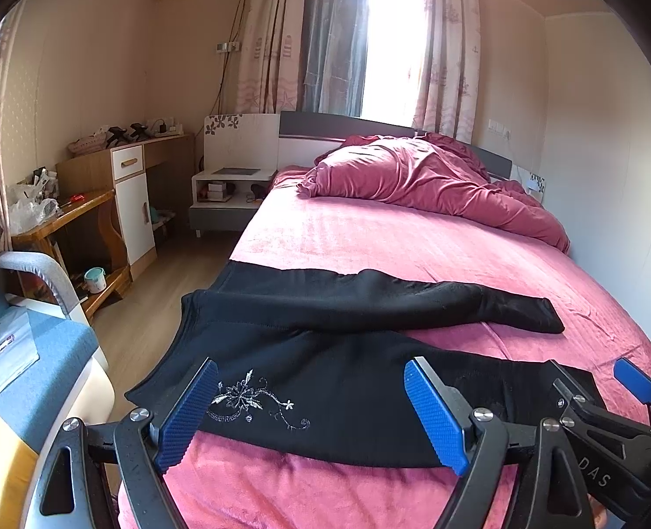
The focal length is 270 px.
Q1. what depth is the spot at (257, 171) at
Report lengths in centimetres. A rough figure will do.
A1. The depth is 177 centimetres.

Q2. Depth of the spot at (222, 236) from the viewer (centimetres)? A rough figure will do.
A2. Roughly 186 centimetres from the viewpoint.

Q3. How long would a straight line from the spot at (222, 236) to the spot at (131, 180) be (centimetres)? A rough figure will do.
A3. Looks like 83 centimetres.

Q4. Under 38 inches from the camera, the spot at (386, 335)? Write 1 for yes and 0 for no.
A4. 1

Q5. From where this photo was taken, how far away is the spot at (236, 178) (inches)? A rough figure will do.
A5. Around 65 inches.

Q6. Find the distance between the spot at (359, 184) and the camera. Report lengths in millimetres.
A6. About 1166 millimetres from the camera.

